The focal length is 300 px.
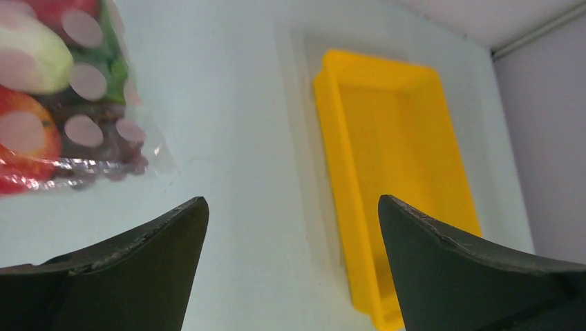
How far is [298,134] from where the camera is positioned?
16.81 inches

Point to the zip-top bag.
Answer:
[141, 148]

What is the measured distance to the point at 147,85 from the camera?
1.128 ft

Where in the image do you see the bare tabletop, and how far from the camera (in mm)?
[228, 103], 387 mm

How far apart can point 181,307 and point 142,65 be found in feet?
1.040

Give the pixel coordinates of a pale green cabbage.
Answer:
[28,56]

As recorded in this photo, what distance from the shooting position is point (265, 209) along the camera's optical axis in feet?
1.232

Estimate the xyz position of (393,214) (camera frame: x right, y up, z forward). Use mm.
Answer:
(42, -21, 128)

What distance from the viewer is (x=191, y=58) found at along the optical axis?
0.377m

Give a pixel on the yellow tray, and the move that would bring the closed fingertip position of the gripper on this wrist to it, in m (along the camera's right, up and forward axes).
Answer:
(331, 138), offset (0.053, 0.058, 0.270)

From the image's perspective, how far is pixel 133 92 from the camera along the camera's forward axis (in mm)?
335

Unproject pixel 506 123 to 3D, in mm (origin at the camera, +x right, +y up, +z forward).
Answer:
(570, 114, 793)

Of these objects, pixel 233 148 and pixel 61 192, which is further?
pixel 233 148

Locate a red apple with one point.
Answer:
(20, 132)

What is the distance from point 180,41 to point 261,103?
128 millimetres

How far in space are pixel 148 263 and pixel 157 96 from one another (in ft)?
0.989

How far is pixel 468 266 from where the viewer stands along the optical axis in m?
0.073

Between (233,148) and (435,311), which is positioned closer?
(435,311)

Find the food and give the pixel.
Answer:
(70, 117)

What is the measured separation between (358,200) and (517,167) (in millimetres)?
630

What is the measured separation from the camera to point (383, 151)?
0.498m

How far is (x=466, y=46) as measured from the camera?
73.6 centimetres

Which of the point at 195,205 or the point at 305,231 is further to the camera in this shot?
the point at 305,231
